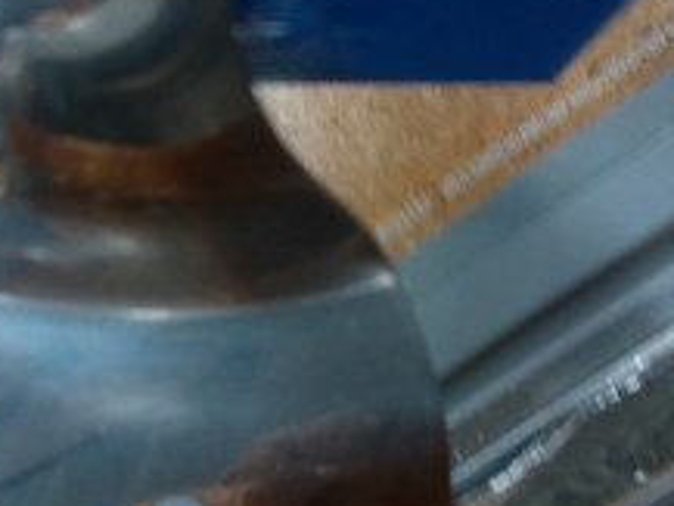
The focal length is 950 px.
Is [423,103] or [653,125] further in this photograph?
[423,103]

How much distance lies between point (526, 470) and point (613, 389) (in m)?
0.020

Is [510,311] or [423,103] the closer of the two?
[510,311]

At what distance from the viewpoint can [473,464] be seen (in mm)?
161

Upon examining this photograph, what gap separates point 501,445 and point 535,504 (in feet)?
0.044

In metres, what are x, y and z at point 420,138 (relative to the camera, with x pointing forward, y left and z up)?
(0.234, -0.021, 0.028)

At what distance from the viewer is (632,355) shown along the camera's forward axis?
0.159 m

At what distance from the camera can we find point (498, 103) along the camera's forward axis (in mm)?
232

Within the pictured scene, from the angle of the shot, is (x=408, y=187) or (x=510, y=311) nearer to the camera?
(x=510, y=311)

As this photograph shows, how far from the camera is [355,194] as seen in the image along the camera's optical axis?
0.237m

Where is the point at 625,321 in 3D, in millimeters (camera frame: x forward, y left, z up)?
(160, -49, -12)

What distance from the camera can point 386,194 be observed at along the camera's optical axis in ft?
0.777

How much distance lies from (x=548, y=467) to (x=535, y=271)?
3.5cm

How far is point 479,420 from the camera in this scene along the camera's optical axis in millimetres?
161

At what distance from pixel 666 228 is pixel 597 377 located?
29mm

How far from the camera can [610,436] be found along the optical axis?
0.163m

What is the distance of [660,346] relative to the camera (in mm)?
159

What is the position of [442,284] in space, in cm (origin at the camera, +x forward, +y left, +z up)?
(17.7, -2.0, -0.6)

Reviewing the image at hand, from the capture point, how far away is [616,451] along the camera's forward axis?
0.164 meters
